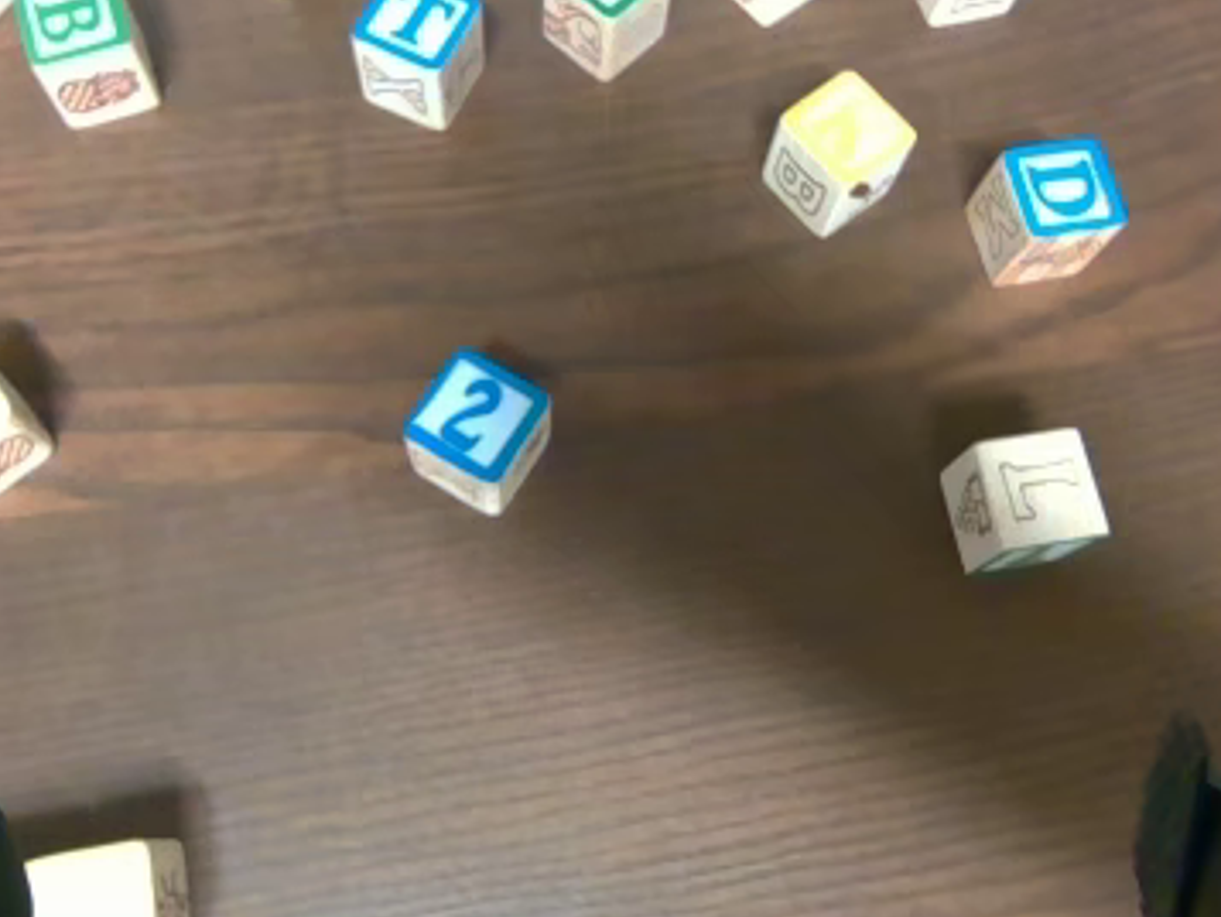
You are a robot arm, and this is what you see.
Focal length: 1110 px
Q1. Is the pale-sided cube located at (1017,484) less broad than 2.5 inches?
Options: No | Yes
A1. Yes

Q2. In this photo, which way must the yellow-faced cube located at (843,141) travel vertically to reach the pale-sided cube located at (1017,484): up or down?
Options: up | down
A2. down

